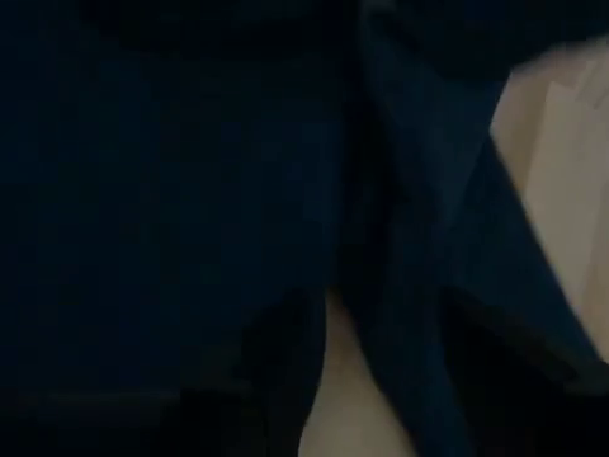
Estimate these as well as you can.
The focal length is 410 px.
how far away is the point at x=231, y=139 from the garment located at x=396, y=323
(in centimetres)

My estimate is 8.9 cm.

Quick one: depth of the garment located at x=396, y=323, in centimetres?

Around 14.9 cm.

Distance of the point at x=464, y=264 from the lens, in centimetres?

I'd say 16.2 cm.

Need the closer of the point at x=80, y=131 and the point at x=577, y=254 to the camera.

The point at x=80, y=131 sits closer.

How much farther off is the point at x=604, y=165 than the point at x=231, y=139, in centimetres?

5.5 cm.

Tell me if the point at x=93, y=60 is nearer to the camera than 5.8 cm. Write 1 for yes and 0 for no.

0

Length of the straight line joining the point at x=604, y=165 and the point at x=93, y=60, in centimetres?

roughly 23.8 cm

